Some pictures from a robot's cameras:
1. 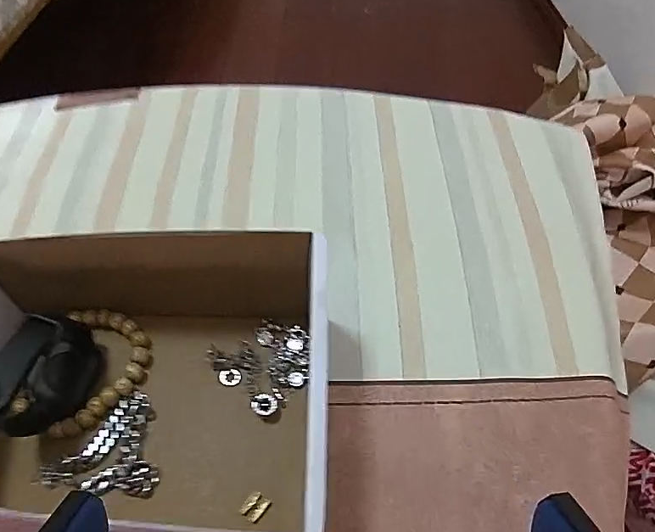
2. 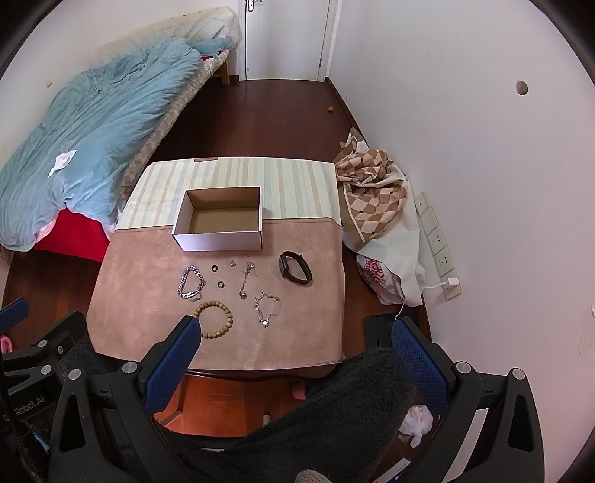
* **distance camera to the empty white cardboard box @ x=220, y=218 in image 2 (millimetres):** 509
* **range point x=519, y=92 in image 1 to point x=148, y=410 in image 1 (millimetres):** 1154
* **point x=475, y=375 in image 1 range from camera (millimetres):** 252
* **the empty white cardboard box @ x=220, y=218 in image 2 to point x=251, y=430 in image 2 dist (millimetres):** 723
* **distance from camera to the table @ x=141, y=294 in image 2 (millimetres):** 406
